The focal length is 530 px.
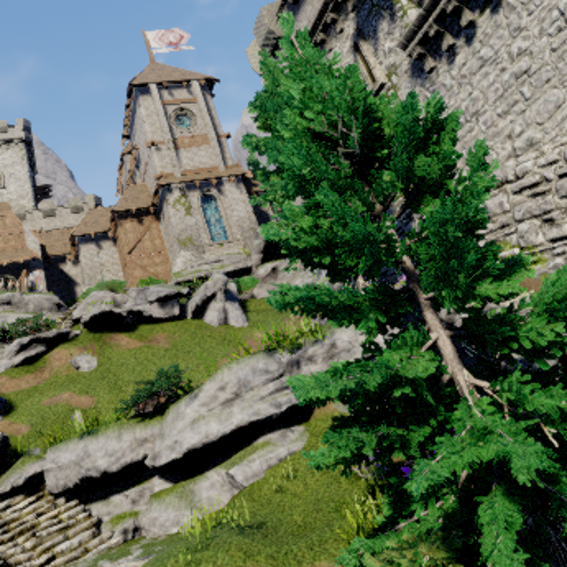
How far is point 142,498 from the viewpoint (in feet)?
41.0

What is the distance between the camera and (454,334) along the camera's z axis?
675 cm

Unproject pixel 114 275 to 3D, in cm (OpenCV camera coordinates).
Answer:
(-1284, -63, 3815)

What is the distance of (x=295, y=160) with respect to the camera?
22.2 feet

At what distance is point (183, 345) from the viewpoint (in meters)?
22.3

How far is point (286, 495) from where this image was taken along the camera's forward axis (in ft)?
32.4

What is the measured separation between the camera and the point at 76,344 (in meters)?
21.7

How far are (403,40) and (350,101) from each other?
36.3 feet

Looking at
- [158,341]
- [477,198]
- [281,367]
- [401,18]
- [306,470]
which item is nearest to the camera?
[477,198]

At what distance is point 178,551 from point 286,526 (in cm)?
171

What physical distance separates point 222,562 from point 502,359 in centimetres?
444

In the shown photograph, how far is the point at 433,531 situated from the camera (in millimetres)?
5877

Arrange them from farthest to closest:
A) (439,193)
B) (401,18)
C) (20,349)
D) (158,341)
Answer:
(158,341)
(20,349)
(401,18)
(439,193)

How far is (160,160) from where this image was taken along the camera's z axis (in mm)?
36428

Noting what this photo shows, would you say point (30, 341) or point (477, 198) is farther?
point (30, 341)

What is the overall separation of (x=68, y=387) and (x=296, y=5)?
17.8 metres

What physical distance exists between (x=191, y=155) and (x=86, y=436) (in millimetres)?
27496

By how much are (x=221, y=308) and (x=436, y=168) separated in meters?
18.7

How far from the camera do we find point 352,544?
7042 mm

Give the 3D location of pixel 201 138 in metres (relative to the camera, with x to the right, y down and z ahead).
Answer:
(-6.22, -10.84, 38.07)

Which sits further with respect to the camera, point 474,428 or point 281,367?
point 281,367

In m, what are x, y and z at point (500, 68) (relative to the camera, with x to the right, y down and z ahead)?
(5.51, -5.67, 14.51)

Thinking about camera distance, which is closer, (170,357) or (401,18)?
(401,18)
